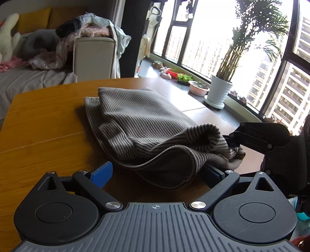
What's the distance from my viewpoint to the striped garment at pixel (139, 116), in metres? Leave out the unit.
0.252
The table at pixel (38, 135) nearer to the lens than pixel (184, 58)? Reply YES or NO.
YES.
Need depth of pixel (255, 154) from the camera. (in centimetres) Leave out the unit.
32.1
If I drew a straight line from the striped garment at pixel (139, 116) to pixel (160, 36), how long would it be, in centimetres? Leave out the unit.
399.6
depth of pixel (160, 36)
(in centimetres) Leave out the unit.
339.2
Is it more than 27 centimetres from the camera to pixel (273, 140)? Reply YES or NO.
NO.
